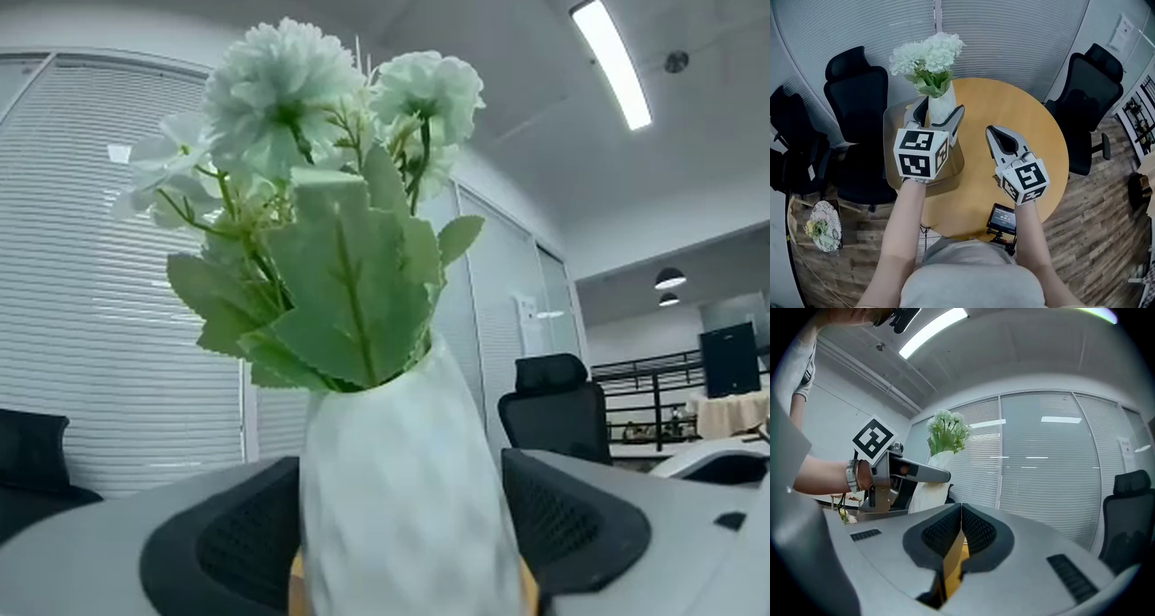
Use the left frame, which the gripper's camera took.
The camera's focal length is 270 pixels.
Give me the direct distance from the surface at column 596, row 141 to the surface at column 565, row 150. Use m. Roughly 0.377 m.
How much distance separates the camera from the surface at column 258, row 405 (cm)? About 71.4 cm.
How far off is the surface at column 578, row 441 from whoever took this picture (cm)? It's 89.6 cm away.
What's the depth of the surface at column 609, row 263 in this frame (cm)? The depth is 242.5 cm.
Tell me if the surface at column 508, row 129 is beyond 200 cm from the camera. yep
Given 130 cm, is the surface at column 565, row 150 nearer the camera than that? nope
